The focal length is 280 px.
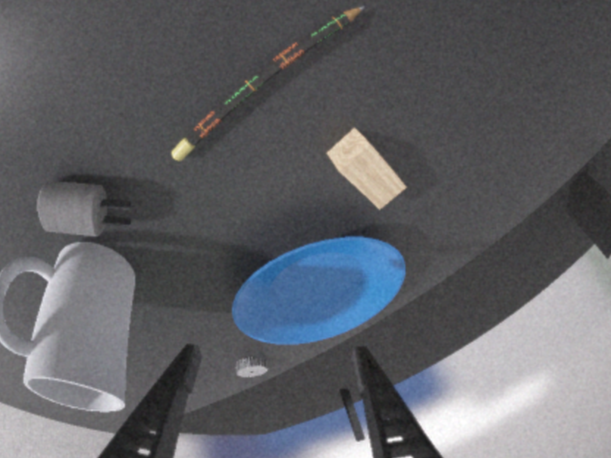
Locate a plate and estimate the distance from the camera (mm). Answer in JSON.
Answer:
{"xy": [319, 291], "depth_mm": 258}

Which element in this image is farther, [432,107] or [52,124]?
[432,107]

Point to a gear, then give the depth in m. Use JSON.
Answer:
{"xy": [251, 366], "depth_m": 0.325}

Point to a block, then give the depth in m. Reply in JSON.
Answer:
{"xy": [366, 169], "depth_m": 0.155}

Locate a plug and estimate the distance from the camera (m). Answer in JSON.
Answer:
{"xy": [78, 209], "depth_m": 0.119}

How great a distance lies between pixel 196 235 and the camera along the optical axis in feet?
0.602

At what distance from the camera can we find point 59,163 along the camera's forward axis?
0.389 feet

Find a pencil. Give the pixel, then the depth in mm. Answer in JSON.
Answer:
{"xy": [260, 78], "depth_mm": 121}

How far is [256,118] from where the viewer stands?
0.465 ft

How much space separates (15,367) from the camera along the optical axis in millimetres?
242

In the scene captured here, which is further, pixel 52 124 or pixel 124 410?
pixel 124 410

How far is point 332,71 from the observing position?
0.437ft

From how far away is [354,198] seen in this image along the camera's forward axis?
198mm

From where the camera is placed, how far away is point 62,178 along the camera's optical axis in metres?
0.125

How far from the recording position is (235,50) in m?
0.115

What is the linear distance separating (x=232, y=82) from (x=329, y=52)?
0.167ft

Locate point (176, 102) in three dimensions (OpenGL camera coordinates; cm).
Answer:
(-6.4, 6.4, -12.3)

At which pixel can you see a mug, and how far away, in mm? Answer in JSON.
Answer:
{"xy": [74, 326], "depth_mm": 115}

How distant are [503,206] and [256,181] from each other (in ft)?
0.835

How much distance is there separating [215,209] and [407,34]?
6.11 inches

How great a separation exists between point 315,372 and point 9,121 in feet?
8.831

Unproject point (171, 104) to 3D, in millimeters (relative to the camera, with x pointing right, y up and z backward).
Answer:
(-67, 63, -123)
